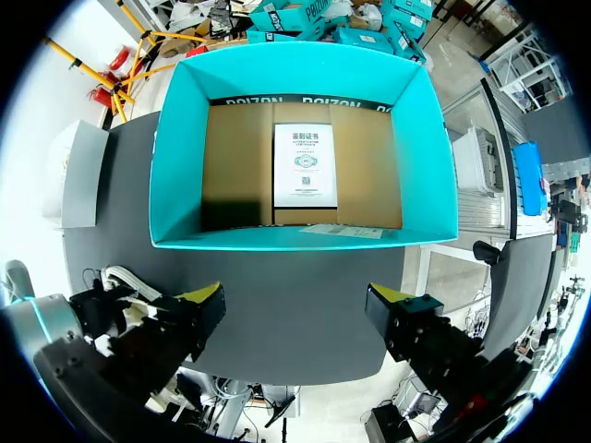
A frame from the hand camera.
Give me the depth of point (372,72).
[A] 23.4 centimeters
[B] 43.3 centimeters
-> [A]
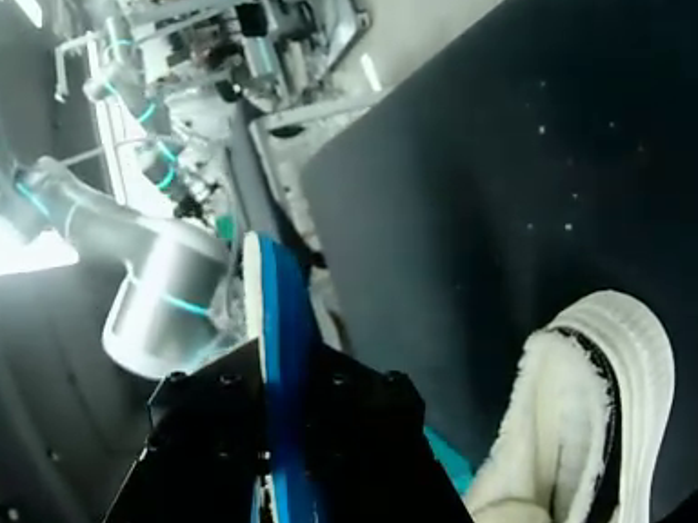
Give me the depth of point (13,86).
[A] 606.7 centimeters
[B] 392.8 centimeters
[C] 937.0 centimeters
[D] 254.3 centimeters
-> [D]
